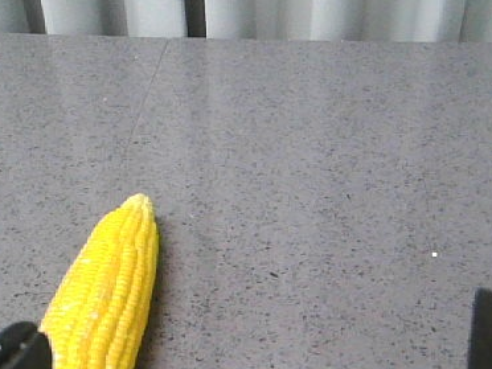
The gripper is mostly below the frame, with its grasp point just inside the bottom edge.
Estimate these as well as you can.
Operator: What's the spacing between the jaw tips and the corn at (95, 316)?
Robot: The gap is 22.1 cm.
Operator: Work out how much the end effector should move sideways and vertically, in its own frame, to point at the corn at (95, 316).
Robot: You'd move 8.1 cm to the left and 10.2 cm down.
